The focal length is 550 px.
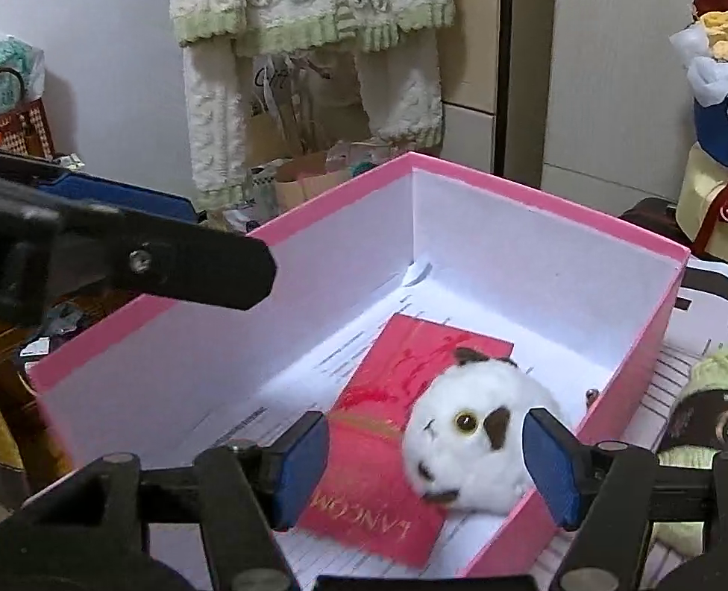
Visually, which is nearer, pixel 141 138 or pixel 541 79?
pixel 541 79

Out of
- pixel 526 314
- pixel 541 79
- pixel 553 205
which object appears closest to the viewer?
pixel 553 205

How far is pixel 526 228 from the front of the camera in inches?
13.34

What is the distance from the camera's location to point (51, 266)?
84 millimetres

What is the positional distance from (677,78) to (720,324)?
59.0 centimetres

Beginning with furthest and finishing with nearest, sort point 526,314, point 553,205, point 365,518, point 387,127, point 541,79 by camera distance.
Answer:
point 387,127 → point 541,79 → point 526,314 → point 553,205 → point 365,518

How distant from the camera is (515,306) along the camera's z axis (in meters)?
0.377

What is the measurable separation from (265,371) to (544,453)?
261mm

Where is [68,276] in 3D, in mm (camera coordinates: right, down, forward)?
(-55, -4, 92)

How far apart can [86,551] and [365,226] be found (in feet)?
1.081

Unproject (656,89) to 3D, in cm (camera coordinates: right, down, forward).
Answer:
(48.5, -35.4, 80.0)

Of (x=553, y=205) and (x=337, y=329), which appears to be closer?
(x=553, y=205)

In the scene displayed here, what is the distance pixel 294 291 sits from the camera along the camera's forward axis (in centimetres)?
34.9

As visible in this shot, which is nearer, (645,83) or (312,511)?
(312,511)

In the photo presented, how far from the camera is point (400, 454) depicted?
30.4 cm

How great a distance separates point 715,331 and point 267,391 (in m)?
0.342

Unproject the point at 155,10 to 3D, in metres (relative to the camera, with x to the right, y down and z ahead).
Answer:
(-0.585, -0.766, 1.296)

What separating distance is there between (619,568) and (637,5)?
956 mm

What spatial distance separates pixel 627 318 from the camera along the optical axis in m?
0.312

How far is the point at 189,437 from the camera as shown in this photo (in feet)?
1.061

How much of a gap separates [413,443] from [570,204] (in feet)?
0.544

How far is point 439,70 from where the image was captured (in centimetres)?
120.4

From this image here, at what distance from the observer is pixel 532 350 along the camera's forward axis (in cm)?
36.5
